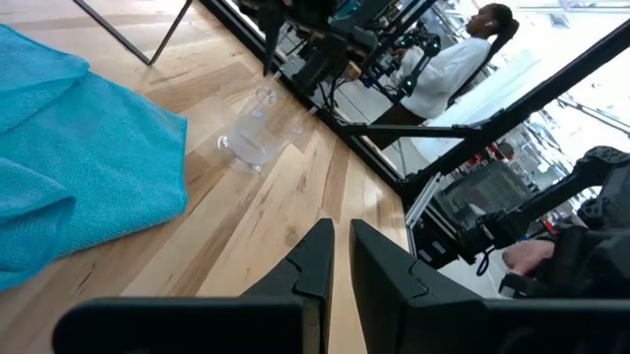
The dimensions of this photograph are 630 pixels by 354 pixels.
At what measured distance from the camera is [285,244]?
0.362 metres

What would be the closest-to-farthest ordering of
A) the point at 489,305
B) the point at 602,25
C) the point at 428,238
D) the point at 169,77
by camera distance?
the point at 489,305 < the point at 169,77 < the point at 428,238 < the point at 602,25

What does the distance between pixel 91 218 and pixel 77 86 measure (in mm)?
142

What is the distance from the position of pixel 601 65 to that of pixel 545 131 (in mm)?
4134

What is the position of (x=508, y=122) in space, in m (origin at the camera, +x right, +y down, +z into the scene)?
(0.401, -0.120, 0.663)

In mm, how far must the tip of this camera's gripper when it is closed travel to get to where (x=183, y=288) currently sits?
184

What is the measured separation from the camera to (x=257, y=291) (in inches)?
2.37

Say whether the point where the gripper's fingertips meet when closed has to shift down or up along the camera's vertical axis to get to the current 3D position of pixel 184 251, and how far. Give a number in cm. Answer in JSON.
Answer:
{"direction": "down", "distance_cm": 4.0}

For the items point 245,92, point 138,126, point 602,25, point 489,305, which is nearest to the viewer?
point 489,305

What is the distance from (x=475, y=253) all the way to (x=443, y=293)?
2.793ft

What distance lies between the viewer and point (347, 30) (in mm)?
394

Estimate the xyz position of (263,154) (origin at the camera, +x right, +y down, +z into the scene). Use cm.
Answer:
(-7.6, -3.5, 45.2)

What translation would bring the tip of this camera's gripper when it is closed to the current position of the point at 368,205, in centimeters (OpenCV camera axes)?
(8.8, 2.9, 50.2)

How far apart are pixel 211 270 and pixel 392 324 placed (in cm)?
23.3

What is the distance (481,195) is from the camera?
10.146 ft

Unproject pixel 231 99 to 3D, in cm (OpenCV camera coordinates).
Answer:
(-13.3, -12.5, 49.6)

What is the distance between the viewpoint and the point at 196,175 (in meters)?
0.331

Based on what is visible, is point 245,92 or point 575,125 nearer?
point 245,92

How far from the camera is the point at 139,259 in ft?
0.762

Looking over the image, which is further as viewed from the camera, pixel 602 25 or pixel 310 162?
pixel 602 25

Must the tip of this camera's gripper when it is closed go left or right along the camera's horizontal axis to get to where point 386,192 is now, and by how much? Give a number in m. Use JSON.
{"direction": "right", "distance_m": 0.150}

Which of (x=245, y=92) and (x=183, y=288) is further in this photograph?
(x=245, y=92)

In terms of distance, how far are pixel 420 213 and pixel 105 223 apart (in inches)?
24.77

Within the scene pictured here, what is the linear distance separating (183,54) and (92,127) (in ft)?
0.835

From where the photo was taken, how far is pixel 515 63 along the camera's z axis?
3812 mm

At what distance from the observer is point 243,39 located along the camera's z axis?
0.699 m

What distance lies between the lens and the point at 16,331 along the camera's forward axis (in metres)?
0.164
